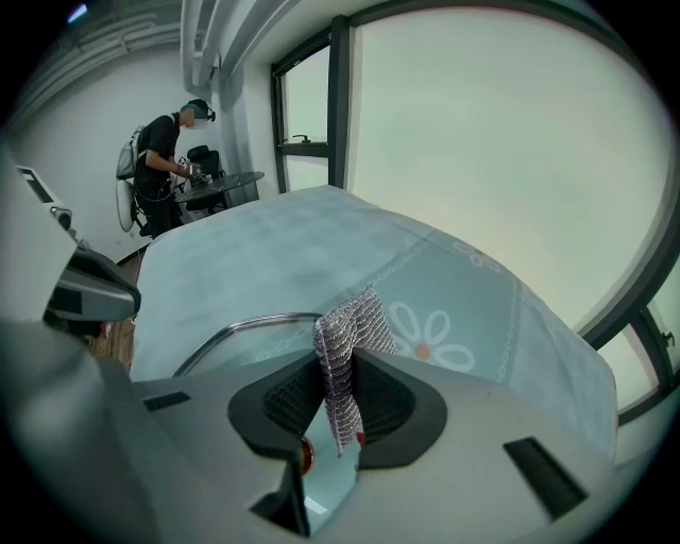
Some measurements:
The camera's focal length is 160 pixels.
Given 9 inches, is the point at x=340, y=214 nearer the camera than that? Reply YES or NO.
NO

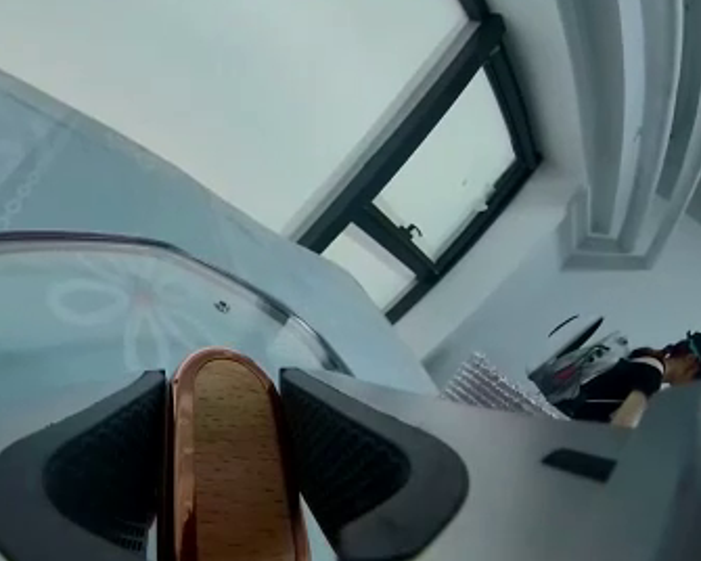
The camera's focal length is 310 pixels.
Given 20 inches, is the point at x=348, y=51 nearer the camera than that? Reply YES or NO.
NO

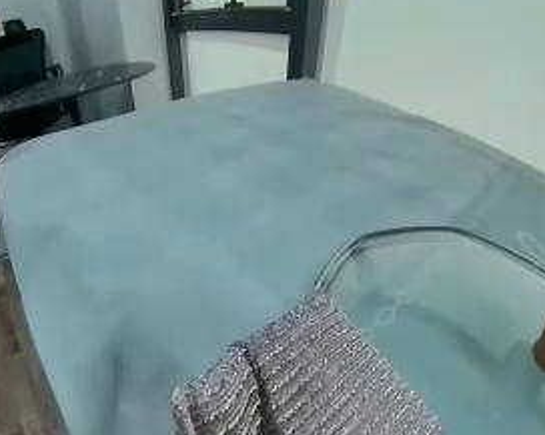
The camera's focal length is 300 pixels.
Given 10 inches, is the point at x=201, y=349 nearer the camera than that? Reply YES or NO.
YES

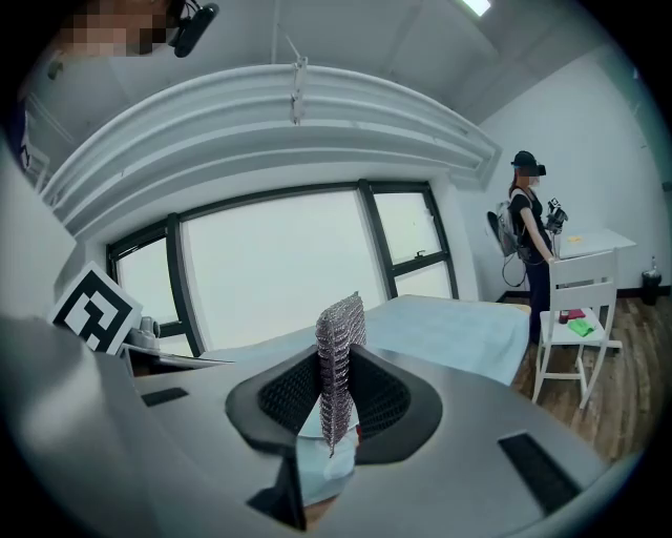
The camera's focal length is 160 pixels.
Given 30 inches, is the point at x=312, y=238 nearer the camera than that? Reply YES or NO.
NO

